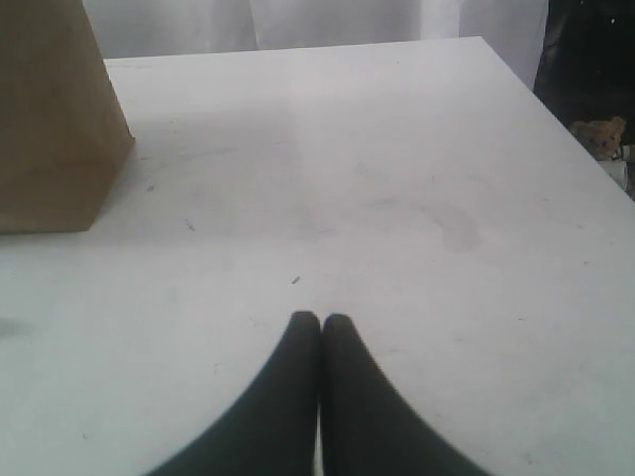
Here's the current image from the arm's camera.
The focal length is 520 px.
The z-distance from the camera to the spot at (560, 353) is 30.5 cm.
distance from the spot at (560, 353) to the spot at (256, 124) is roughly 35.6 cm
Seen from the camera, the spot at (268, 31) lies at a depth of 75.0 cm.
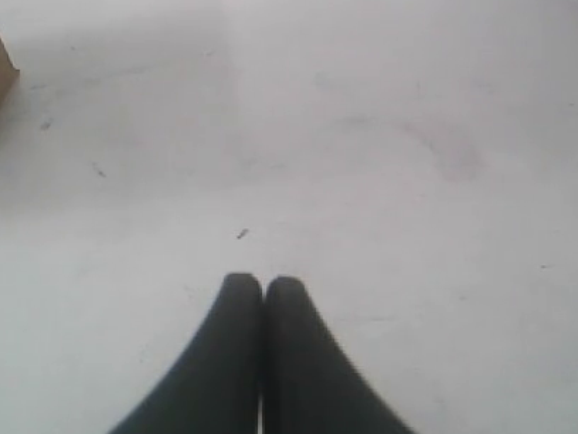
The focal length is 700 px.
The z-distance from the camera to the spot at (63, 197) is 39.4 cm.
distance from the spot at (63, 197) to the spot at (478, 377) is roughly 24.1 cm
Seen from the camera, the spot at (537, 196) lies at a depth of 35.1 cm.
